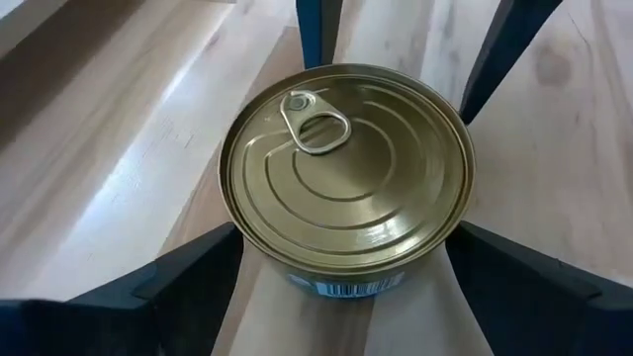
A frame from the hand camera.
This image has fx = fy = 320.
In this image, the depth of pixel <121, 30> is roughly 9 inches.
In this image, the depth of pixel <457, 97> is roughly 6 inches.
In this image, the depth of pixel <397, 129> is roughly 4 inches.
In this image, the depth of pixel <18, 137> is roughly 7 inches.
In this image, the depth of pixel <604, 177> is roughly 5 inches.
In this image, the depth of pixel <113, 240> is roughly 5 inches.
